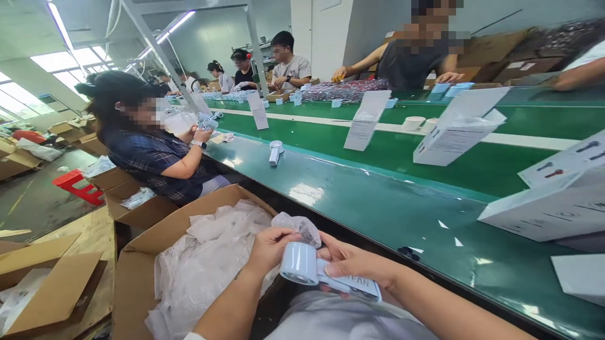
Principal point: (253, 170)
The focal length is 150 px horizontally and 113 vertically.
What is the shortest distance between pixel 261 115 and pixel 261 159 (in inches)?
15.01

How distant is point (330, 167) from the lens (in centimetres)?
54.9

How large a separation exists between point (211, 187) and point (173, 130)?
2.617 feet

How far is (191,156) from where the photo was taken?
0.735 m

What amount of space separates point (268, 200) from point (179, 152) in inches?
34.22

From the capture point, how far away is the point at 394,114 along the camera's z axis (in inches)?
31.82

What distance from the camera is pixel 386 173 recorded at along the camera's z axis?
1.577ft

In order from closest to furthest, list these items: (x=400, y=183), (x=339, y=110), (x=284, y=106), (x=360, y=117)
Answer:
(x=400, y=183) < (x=360, y=117) < (x=339, y=110) < (x=284, y=106)

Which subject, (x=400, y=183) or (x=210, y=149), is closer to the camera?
(x=400, y=183)

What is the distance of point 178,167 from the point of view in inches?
27.09

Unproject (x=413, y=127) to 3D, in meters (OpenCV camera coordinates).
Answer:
(0.654, -0.235, 0.609)

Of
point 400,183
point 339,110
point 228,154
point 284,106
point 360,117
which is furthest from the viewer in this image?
point 284,106

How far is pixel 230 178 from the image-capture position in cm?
95.8

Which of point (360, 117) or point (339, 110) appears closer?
point (360, 117)

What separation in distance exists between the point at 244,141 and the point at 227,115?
650 millimetres

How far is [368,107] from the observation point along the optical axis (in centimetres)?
48.9

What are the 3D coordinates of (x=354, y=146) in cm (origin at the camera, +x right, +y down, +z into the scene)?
(39.6, -12.7, 58.6)

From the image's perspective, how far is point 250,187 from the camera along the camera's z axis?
49.46 inches

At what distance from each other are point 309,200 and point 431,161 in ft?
1.353

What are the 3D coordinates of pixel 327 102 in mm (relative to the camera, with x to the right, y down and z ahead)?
(530, -652, 1072)

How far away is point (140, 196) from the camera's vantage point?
4.777ft

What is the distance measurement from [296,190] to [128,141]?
67.3 centimetres
